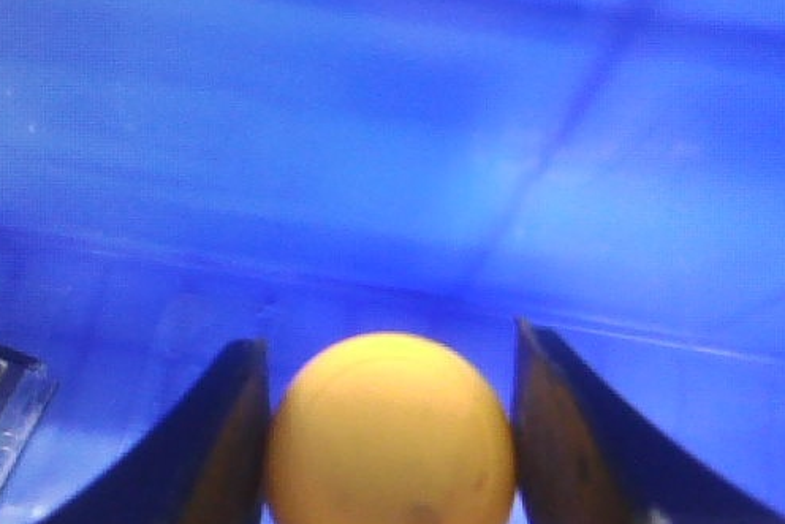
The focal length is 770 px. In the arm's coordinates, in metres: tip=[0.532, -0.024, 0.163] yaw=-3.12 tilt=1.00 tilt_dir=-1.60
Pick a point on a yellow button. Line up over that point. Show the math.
Yellow button: at (393, 455)
Spot straight below the gripper: (391, 393)
Error right in the picture: about 0.000 m
Error up in the picture: about -0.012 m
Picture right, in the arm's axes = (cos(yaw), sin(yaw)) = (cos(-3.12), sin(-3.12)) = (-1.000, -0.022)
Picture up, in the arm's axes = (-sin(yaw), cos(yaw)) = (0.022, -1.000)
Move = error right * picture right + error up * picture up = 0.000 * (-1.000, -0.022) + (-0.012) * (0.022, -1.000) = (0.000, 0.012) m
Target = tip + move = (0.532, -0.024) + (0.000, 0.012) = (0.532, -0.012) m
Distance to move = sqrt(0.000^2 + 0.012^2) = 0.012 m
Lined up before moving (within 0.02 m)? 0.012 < 0.02, so yes
